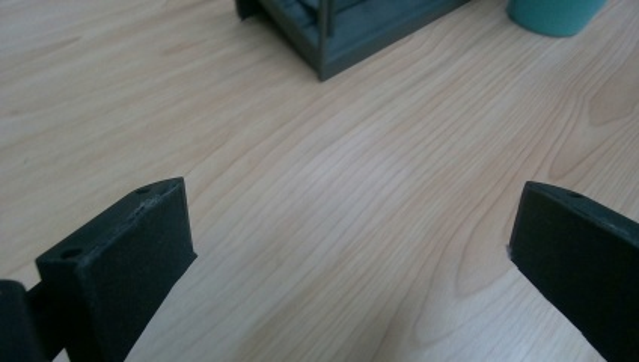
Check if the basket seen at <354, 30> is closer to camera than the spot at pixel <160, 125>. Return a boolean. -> false
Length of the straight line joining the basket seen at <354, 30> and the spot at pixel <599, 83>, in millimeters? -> 168 mm
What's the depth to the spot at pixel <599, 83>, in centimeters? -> 21.8 cm
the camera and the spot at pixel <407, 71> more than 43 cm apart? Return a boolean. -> false
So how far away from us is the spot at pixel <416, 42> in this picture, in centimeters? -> 23.8 cm
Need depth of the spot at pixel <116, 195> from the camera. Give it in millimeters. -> 156 mm
